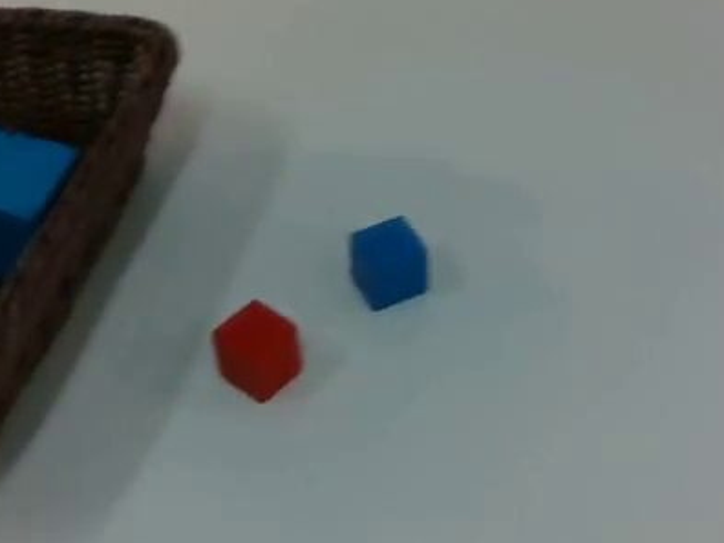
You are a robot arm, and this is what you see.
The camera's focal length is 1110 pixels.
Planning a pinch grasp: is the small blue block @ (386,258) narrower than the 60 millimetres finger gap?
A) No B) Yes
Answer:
B) Yes
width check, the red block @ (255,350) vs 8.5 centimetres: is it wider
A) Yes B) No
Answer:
B) No
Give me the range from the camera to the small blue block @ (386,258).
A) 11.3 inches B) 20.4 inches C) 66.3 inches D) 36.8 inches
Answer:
B) 20.4 inches
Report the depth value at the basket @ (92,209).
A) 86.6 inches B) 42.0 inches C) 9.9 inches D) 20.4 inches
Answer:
D) 20.4 inches
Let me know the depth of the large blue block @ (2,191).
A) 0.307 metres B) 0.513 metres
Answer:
B) 0.513 metres
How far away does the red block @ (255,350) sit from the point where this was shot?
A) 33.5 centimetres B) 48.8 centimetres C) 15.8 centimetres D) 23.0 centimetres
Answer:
B) 48.8 centimetres
